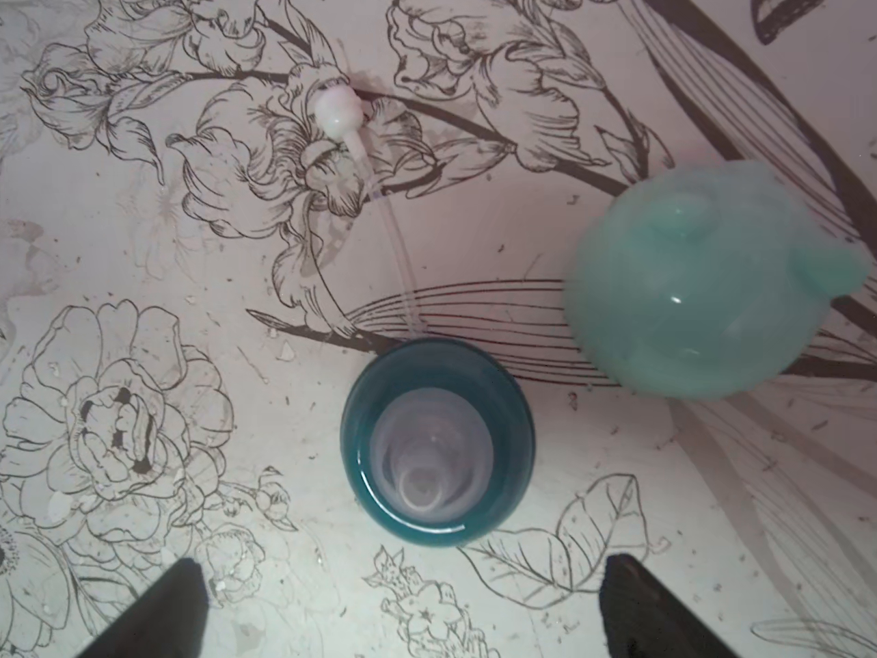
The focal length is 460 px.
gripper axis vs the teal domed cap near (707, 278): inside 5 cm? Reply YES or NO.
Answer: NO.
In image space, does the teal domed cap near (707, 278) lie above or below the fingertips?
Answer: Above.
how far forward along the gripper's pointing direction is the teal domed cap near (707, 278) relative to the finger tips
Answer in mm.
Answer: 46 mm.
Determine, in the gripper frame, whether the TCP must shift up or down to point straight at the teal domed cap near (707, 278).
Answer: Up.
